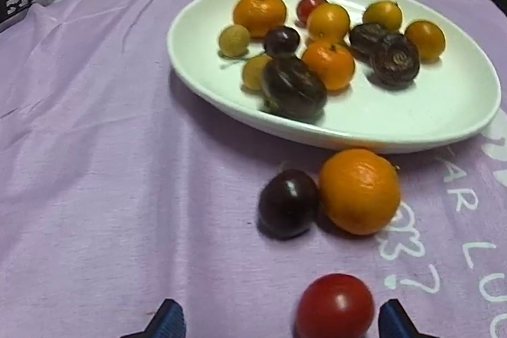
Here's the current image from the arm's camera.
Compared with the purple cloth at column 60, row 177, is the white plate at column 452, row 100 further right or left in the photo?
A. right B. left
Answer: A.
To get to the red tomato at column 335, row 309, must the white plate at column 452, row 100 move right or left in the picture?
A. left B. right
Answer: A.
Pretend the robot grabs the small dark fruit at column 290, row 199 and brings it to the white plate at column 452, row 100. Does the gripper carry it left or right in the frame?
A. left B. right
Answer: B.
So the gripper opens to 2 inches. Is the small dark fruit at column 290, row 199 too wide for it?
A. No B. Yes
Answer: A.
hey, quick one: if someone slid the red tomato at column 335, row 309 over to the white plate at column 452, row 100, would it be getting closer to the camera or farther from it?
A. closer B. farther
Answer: B.
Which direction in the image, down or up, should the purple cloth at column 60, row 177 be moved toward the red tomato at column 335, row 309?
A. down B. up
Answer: A.
